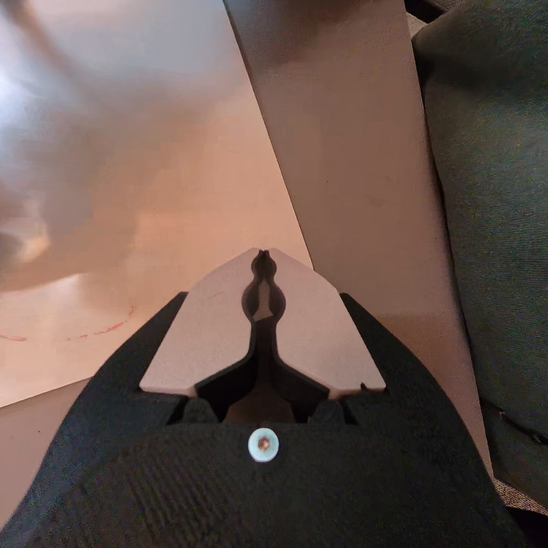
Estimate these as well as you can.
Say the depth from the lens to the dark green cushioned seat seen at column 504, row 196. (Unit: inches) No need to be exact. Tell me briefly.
5 inches, roughly.
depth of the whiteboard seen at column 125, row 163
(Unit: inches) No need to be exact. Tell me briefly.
About 6 inches.
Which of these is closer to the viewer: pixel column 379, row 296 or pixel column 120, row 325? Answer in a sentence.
Pixel column 120, row 325 is closer to the camera.
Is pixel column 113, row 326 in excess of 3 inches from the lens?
yep
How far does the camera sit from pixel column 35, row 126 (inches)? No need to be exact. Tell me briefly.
Roughly 5 inches from the viewpoint.
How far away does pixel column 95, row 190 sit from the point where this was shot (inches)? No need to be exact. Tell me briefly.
Looks like 5 inches.
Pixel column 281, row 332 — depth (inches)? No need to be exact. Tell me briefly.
Maybe 3 inches.
